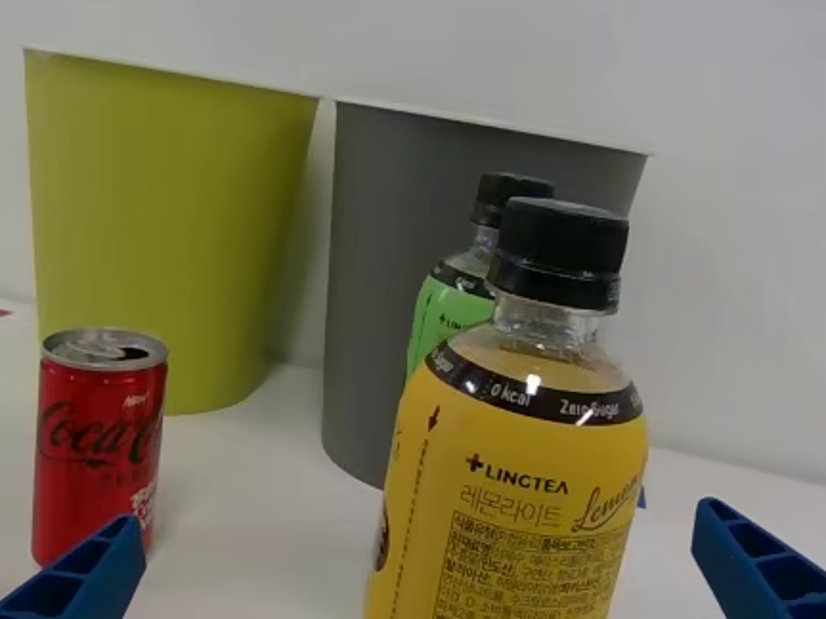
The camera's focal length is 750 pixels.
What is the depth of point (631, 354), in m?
0.601
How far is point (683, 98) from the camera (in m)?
0.541
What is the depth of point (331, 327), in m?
0.479
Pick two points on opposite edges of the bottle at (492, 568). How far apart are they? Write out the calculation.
Actual size ≈ 5.9 cm
Opposite edges: (374, 548), (612, 589)
Size in pixels = √((612 - 374)² + (589 - 548)²) = 242 px
